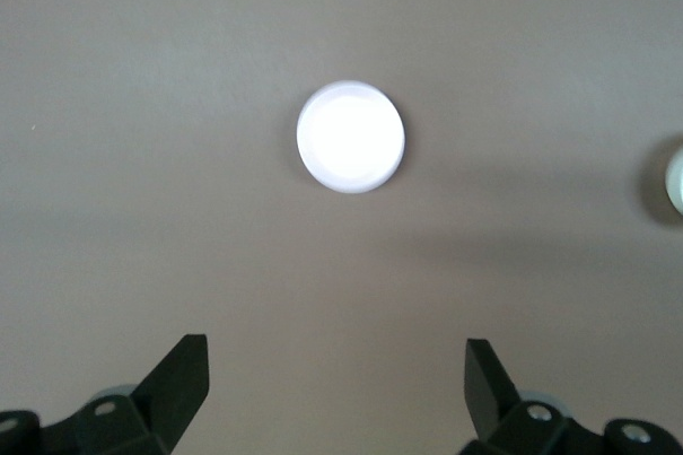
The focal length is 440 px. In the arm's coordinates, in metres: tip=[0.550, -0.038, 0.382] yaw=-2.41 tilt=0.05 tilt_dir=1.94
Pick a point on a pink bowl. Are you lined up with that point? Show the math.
Pink bowl: pixel (349, 137)
Spot straight below the gripper: (362, 205)
Gap right in the image ≈ -0.014 m
Gap up in the image ≈ 0.085 m
Image right, in the arm's axes = (cos(yaw), sin(yaw)) = (cos(-2.41), sin(-2.41)) = (-0.744, -0.668)
Image up, in the arm's axes = (-sin(yaw), cos(yaw)) = (0.668, -0.744)
Move = gap right × image right + gap up × image up = -0.014 × (-0.744, -0.668) + 0.085 × (0.668, -0.744) = (0.067, -0.054) m
New position = tip + move = (0.550, -0.038) + (0.067, -0.054) = (0.617, -0.092) m
Distance to move = √(0.067² + (-0.054)²) = 0.086 m
Lined up (within 0.02 m)? 0.086 ≥ 0.02, so no
